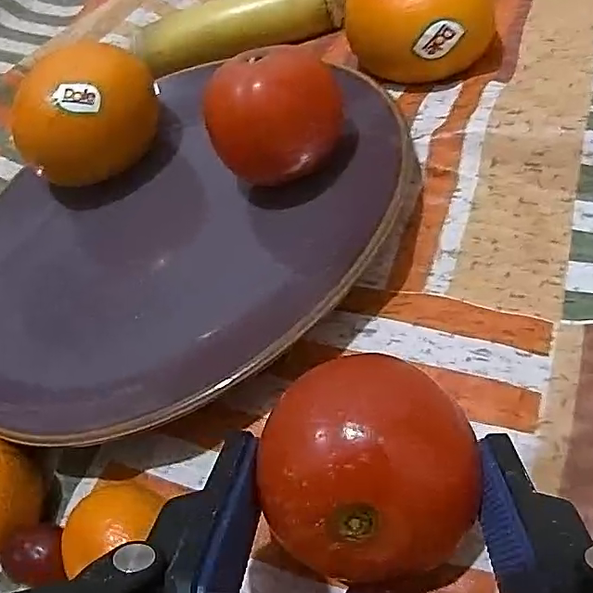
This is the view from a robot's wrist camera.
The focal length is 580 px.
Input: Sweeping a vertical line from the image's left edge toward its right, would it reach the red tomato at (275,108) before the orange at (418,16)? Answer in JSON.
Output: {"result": "yes"}
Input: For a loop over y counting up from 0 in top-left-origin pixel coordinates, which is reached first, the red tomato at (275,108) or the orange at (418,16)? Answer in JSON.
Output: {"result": "the orange"}
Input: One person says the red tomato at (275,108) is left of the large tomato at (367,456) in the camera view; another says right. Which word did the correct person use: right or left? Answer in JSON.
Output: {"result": "left"}
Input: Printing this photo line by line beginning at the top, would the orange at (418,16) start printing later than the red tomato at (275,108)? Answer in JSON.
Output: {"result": "no"}
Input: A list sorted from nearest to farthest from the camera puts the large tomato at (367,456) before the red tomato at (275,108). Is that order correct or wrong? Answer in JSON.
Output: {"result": "correct"}
